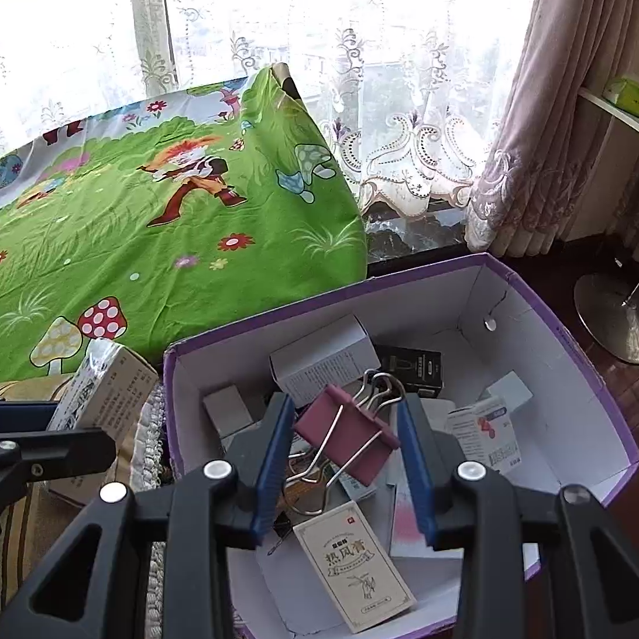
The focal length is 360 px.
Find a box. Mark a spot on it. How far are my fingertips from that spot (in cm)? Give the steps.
Where the fingertips would meet: at (349, 407), depth ≈ 12.9 cm
Box: at (336, 354), depth ≈ 28.3 cm
Forward = object depth − fingertip depth = 28.3 − 12.9 = 15.4 cm
Right of the fingertips ≈ -1.0 cm
Down from the fingertips ≈ 0.0 cm
Straight-line distance = √(forward² + right² + down²) = √(15.4² + (-1.0)² + 0.0²) = 15.4 cm
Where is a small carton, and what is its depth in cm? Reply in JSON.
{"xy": [108, 391], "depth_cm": 11.8}
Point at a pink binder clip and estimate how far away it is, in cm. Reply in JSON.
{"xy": [342, 425], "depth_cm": 10.8}
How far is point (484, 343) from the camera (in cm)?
36.9
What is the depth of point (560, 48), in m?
0.56
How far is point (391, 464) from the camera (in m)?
0.29
